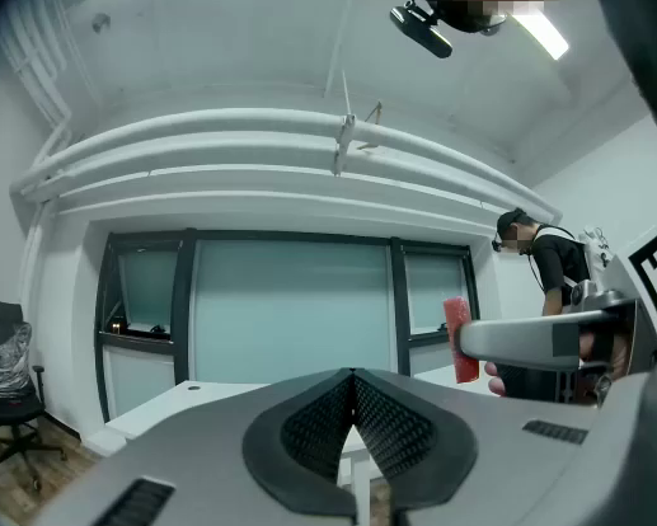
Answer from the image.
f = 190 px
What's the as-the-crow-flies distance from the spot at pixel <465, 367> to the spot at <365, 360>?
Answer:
About 1.42 m.
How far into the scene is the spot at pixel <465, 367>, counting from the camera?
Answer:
I'd estimate 0.10 m.
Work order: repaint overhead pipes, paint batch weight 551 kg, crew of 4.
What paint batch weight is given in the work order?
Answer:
The paint batch weight is 551 kg.
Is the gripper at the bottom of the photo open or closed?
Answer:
Closed, with its tips together
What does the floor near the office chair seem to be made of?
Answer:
It seems to be made of wood or a wood-look material.
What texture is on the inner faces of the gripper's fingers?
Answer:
A fine mesh or grid texture
